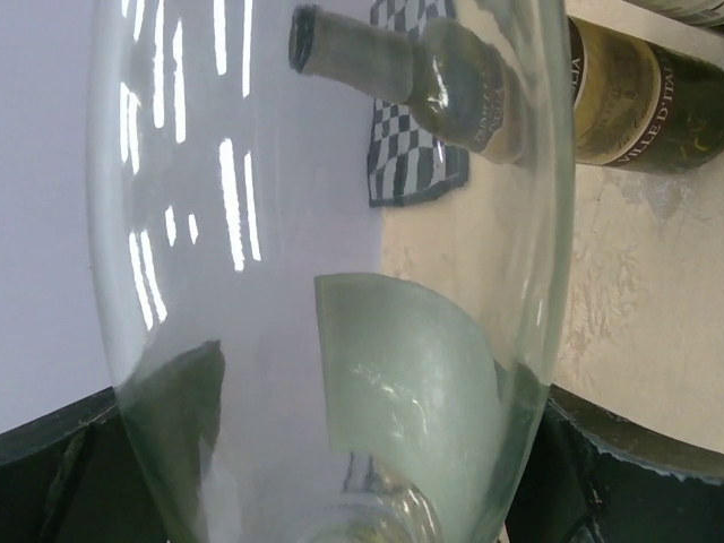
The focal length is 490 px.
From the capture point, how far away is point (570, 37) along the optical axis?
230mm

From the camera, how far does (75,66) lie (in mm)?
581

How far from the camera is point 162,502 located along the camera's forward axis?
0.108 m

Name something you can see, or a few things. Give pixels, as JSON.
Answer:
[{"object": "glass", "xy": [332, 226]}]

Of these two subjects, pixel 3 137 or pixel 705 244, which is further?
pixel 3 137

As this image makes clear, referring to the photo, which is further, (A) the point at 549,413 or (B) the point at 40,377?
(B) the point at 40,377

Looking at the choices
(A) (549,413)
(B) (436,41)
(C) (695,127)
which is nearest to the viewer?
(A) (549,413)

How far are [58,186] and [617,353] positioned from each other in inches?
24.82

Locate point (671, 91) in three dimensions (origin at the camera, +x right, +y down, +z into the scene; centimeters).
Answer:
(16.9, -9.8, 26.2)

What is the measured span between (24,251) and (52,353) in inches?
5.05

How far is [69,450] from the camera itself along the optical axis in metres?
0.078

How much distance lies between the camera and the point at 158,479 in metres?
0.111

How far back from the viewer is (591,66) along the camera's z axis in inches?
9.20

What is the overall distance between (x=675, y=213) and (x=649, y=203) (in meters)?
0.021

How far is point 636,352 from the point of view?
14.20 inches

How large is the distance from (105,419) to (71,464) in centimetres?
1.3

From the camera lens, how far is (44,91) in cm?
57.8

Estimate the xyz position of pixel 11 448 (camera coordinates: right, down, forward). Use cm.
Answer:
(-5.5, 2.8, 7.6)
